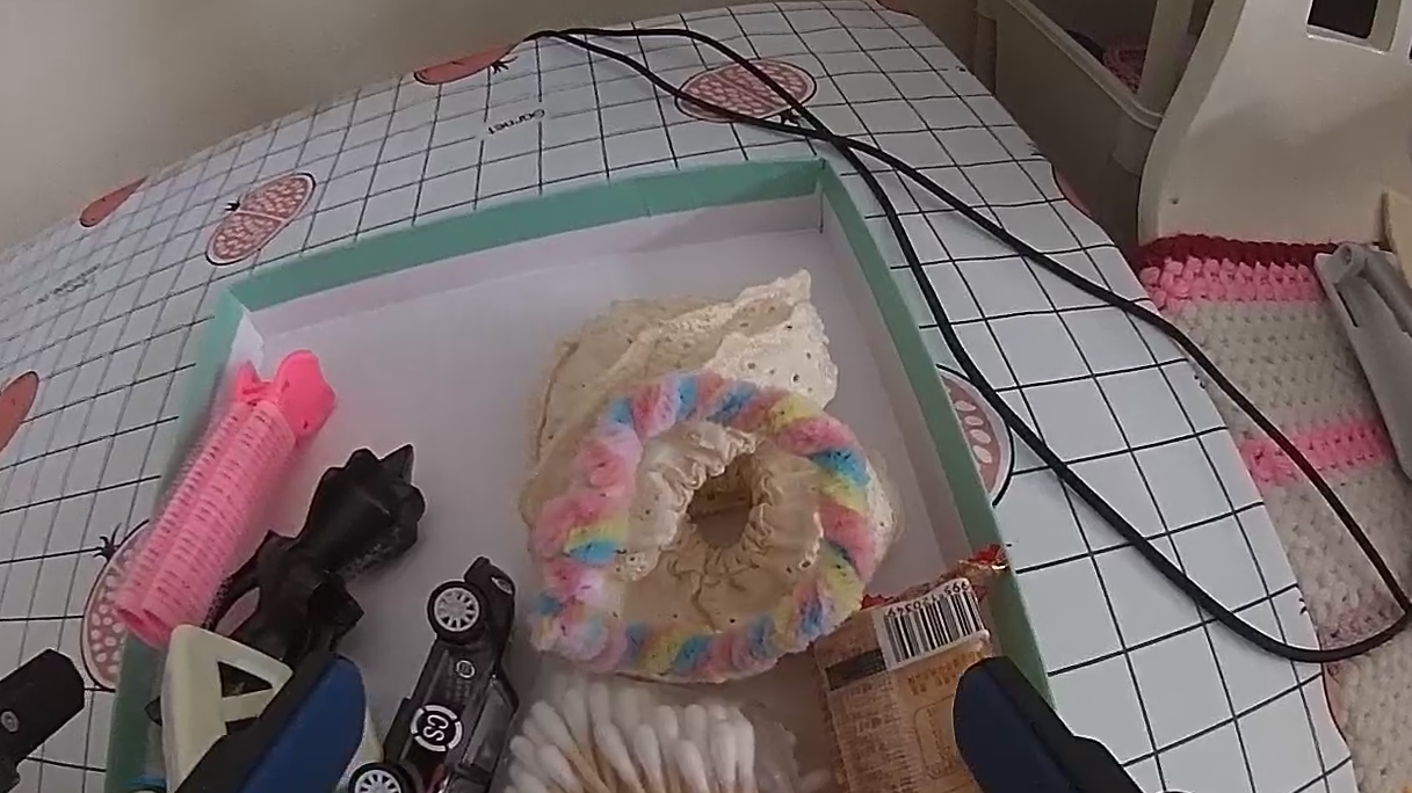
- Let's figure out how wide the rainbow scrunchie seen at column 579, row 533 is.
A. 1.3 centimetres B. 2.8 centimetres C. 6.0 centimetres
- C
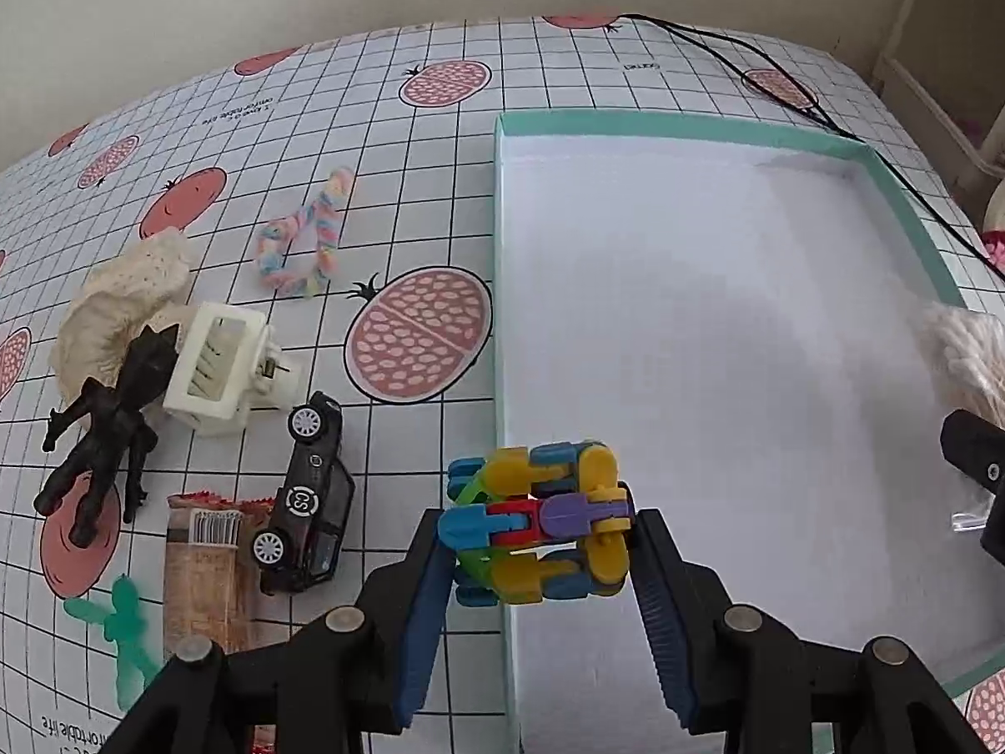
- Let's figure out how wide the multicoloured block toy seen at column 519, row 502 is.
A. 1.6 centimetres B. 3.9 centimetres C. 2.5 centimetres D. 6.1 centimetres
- B
